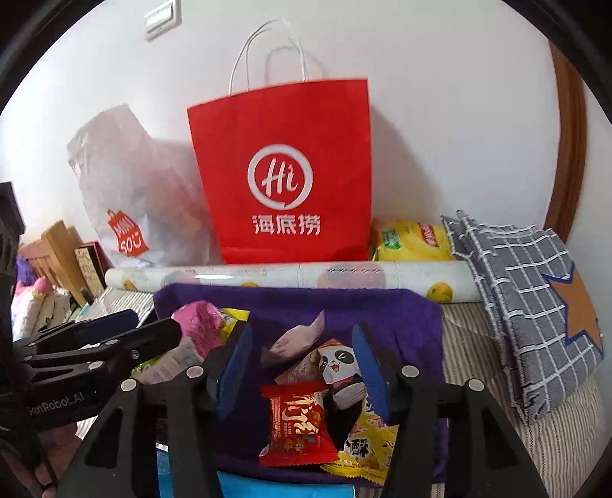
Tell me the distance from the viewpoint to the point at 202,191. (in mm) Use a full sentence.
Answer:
From where the picture was taken, the point at 202,191 is about 386 mm away.
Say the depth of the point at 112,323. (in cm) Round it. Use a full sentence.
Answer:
Looking through the camera, the point at 112,323 is about 14 cm away.
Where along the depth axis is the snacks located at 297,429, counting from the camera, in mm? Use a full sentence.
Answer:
From the viewpoint of this photo, the snacks located at 297,429 is 142 mm away.
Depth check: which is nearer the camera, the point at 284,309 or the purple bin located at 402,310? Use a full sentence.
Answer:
Comparing how far the point at 284,309 and the purple bin located at 402,310 are from the camera, the nearer is the purple bin located at 402,310.
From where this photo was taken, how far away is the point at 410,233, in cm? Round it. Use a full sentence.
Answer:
The point at 410,233 is at a depth of 35 cm.
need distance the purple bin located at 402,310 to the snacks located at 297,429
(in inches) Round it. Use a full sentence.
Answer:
The direct distance between the purple bin located at 402,310 and the snacks located at 297,429 works out to 7 in.
